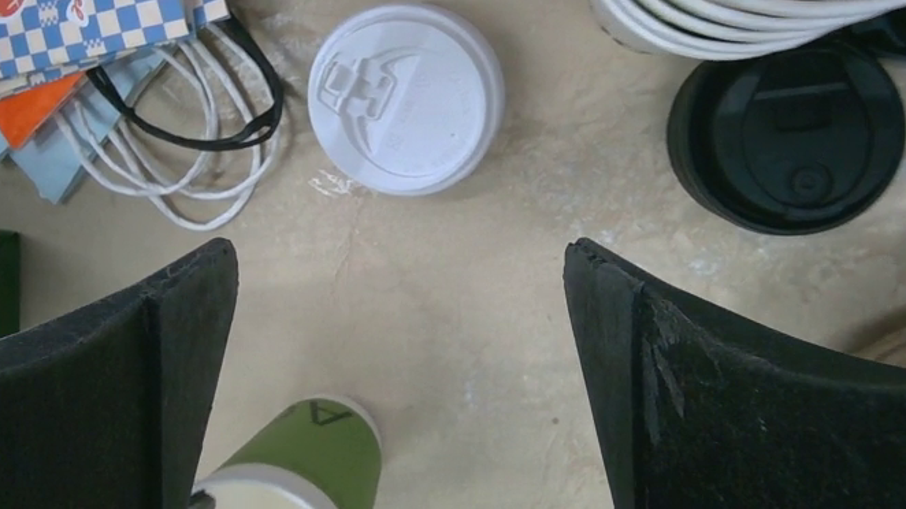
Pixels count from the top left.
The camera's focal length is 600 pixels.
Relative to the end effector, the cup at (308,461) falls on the left.
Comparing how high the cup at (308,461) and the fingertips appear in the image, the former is lower.
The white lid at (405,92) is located 0.13 metres from the end effector's fingertips.
